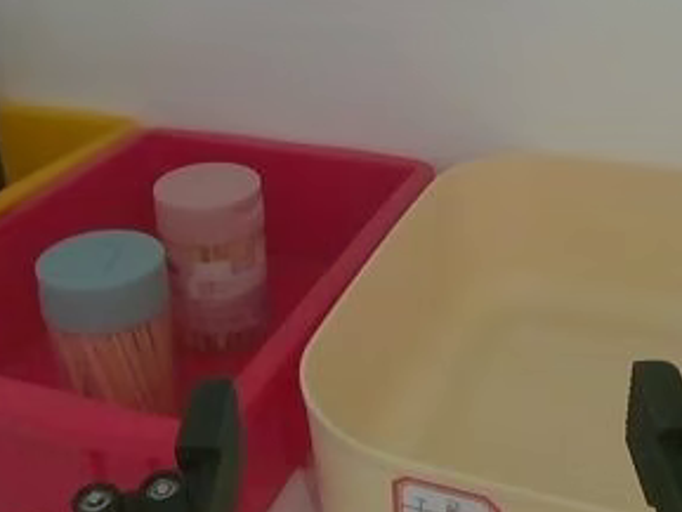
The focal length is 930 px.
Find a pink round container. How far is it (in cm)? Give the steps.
Pixel: (206, 201)
Edge pixels: (205, 163), (222, 349)
Size in the image = √((222 − 205)² + (349 − 163)²) = 187 px
Real size ≈ 8.8 cm
Depth = focal length × real size ÷ size in the image = 930 × 8.8 ÷ 187 = 43.8 cm
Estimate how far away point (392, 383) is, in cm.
40.4
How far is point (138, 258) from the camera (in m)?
0.362
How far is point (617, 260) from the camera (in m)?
0.471
